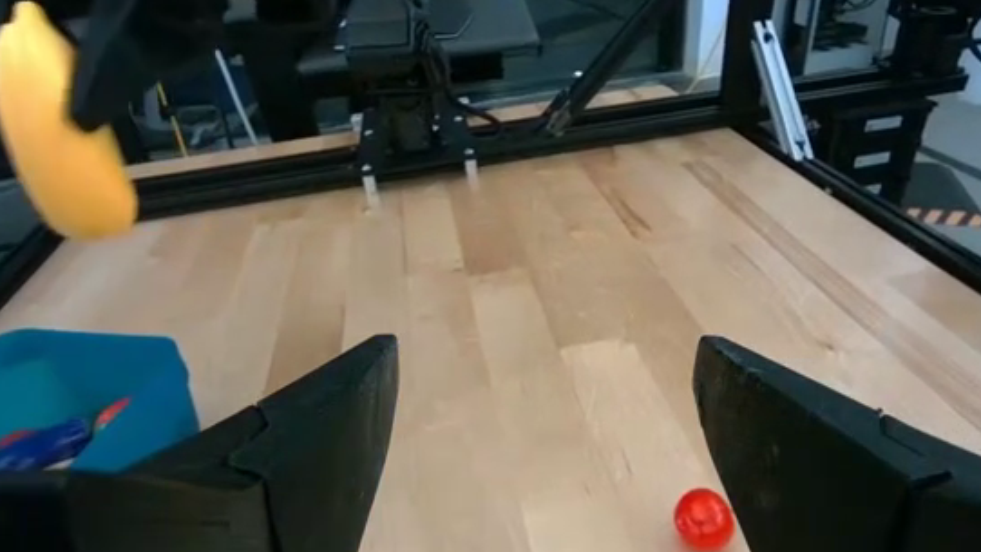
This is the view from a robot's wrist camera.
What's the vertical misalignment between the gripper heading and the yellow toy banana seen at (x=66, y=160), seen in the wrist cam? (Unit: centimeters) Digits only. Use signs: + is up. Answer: 1.6
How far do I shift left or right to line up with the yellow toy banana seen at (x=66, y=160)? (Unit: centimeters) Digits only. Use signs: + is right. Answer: -17.1
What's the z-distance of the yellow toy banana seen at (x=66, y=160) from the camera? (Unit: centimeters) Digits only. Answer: 21.7
